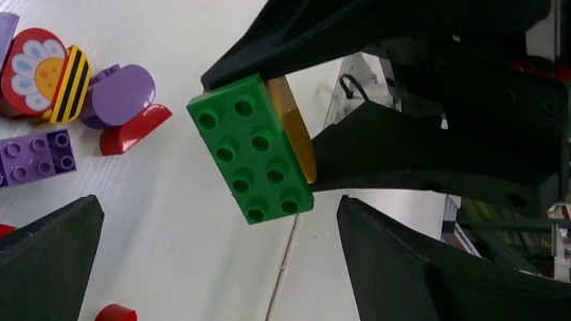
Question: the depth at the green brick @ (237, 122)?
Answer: 16.6 centimetres

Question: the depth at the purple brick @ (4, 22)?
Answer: 27.4 centimetres

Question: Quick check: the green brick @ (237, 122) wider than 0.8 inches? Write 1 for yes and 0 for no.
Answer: 1

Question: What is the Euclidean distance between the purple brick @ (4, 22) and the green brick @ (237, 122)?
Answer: 20.3 centimetres

